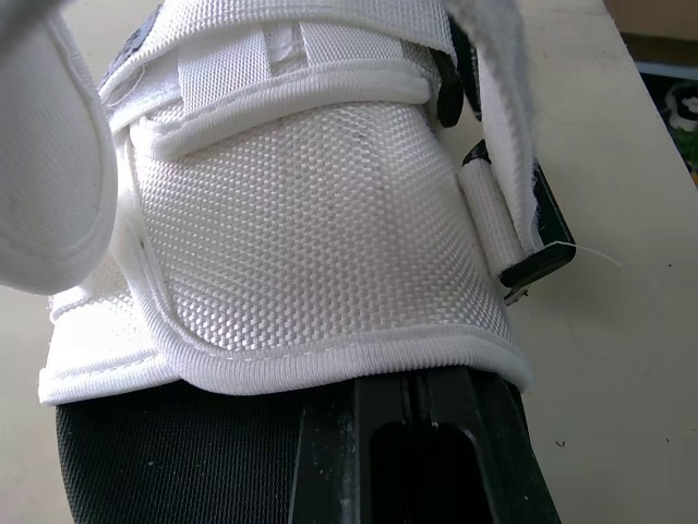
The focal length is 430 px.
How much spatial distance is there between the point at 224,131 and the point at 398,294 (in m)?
0.044

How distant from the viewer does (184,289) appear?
7.3 cm

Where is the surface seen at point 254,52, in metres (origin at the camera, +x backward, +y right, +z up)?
(-0.079, -0.017, 0.038)

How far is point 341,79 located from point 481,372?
0.054 m

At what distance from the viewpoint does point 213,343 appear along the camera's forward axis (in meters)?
0.068

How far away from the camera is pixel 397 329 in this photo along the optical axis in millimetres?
63

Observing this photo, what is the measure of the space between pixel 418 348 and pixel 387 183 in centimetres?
2.7

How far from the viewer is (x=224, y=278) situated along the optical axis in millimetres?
69

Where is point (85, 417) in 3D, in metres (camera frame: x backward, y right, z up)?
(-0.082, -0.051, -0.030)

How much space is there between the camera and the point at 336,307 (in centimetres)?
6.6

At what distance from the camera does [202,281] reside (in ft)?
0.232

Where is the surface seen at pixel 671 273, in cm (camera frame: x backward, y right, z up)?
(-11.8, 9.0, -0.4)

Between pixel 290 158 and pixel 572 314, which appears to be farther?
pixel 572 314

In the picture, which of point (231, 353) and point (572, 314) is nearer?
point (231, 353)

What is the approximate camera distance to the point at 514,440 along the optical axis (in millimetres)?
58

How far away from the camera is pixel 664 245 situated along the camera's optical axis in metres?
0.125

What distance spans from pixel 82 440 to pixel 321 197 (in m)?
0.065

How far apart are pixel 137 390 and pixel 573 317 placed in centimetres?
10.0

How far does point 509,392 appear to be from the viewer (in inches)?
2.55

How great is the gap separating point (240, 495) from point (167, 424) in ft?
0.062
